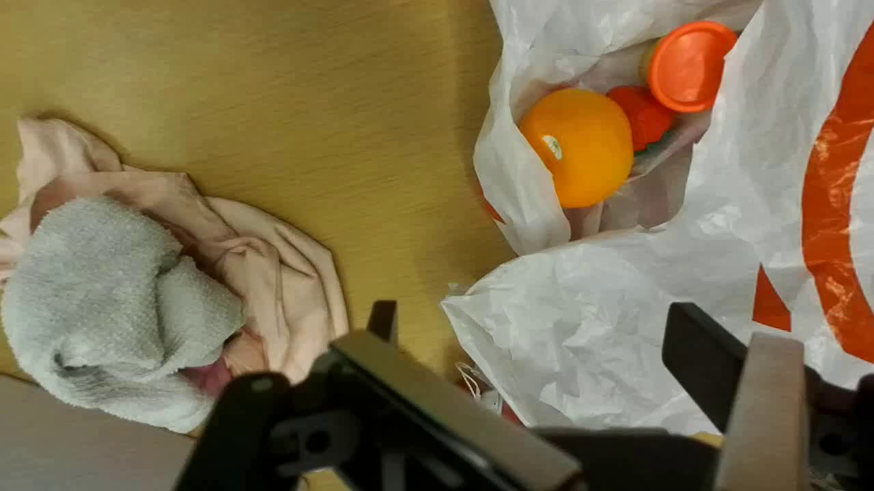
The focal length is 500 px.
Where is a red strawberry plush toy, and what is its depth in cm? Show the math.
Pixel: (641, 118)
Opposite edges: (632, 86), (659, 139)
Size in pixels = √((659 − 632)² + (139 − 86)²) = 59 px
True size ≈ 4.1 cm
Depth = focal length × true size ÷ size in pixels = 500 × 4.1 ÷ 59 = 34.7 cm
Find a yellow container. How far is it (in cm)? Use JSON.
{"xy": [691, 67], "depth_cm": 30.0}
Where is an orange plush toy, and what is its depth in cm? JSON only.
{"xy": [581, 147], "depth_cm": 30.9}
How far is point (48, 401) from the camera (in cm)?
50.0
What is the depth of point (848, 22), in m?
0.24
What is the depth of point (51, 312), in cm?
31.8
